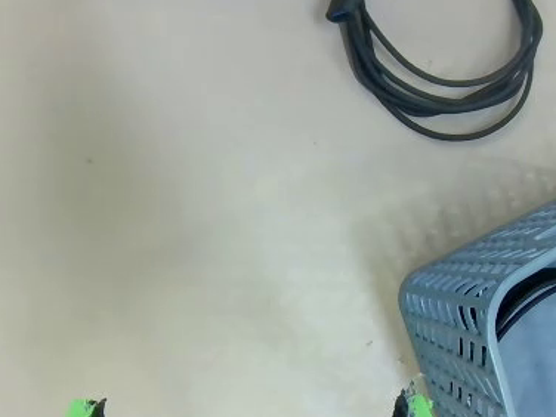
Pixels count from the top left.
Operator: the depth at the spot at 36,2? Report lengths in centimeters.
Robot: 30.1 centimeters
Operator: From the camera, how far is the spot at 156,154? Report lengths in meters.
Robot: 0.310 meters
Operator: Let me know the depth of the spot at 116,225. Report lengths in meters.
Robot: 0.304 meters
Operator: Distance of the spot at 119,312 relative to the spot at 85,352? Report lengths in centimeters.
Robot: 3.3 centimeters
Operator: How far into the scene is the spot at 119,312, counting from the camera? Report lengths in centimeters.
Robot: 30.3 centimeters
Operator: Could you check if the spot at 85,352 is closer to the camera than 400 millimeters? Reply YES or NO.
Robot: YES
